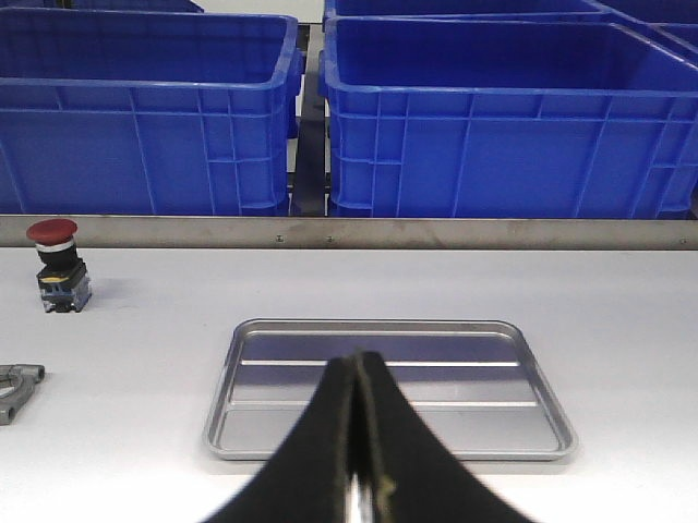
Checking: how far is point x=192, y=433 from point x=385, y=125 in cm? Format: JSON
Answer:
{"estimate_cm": 33.9}
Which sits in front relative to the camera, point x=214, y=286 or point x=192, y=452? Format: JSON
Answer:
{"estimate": "point x=192, y=452"}
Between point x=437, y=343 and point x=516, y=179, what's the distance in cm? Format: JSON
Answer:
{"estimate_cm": 23.0}
